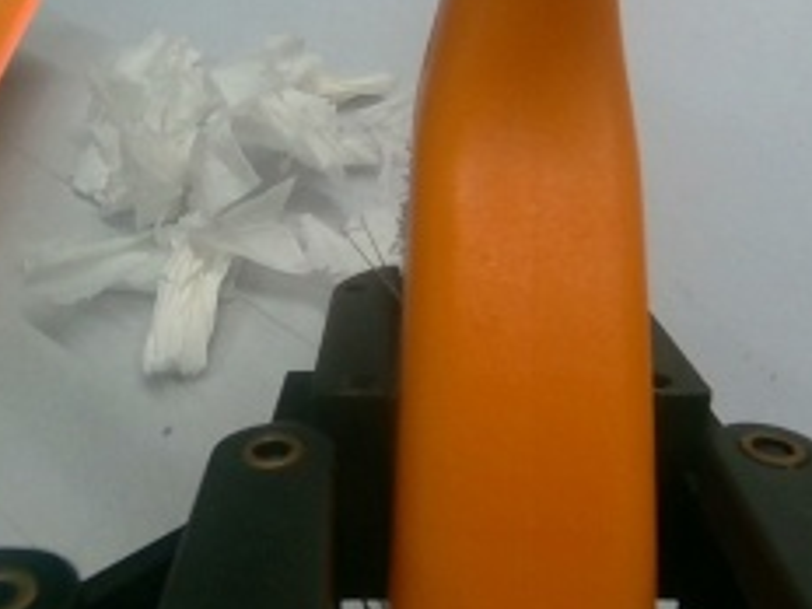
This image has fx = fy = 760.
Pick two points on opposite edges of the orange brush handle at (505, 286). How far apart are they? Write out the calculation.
Physical span: about 2.3 cm
Edge pixels: (407, 286), (642, 286)
Span in the image = 642 - 407 = 235 px
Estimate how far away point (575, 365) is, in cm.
7.1
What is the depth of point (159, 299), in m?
0.24
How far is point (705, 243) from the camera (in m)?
0.26
